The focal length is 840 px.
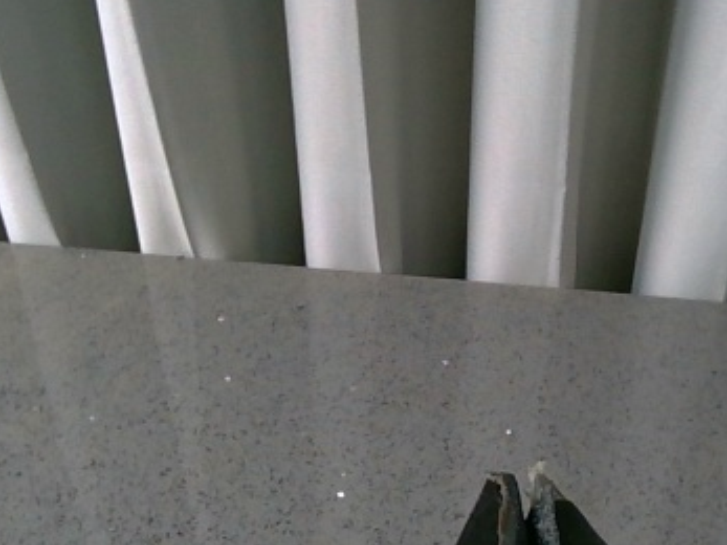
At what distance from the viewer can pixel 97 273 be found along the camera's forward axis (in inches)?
27.13

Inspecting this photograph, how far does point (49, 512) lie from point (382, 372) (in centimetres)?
21.4

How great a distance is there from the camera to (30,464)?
48.3 centimetres

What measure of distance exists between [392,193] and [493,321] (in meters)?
0.12

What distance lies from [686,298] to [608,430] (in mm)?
187

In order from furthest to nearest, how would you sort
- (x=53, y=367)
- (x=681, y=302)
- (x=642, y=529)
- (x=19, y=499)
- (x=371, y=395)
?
(x=681, y=302), (x=53, y=367), (x=371, y=395), (x=19, y=499), (x=642, y=529)

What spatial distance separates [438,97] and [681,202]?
192mm

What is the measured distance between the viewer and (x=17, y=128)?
2.131 feet

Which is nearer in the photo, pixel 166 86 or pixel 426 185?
pixel 166 86

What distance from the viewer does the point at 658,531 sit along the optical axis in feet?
1.35

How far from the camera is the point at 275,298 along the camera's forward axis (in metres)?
0.64

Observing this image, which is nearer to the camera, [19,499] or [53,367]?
[19,499]

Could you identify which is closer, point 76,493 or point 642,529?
point 642,529

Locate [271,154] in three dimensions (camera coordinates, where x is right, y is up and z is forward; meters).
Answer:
(-0.071, 0.093, 0.681)

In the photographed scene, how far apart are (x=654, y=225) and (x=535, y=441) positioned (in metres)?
0.23

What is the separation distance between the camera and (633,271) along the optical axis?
0.67 metres

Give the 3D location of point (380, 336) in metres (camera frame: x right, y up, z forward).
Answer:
(0.013, -0.045, 0.591)

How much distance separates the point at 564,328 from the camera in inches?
23.33

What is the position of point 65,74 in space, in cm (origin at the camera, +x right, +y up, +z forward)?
(-22.1, 14.7, 65.8)

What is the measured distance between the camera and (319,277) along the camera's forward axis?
671 millimetres

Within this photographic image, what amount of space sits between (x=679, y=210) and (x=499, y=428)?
22.6 cm

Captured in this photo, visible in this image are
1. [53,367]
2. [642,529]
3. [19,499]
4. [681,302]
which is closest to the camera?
[642,529]

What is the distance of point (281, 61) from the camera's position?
64.6cm
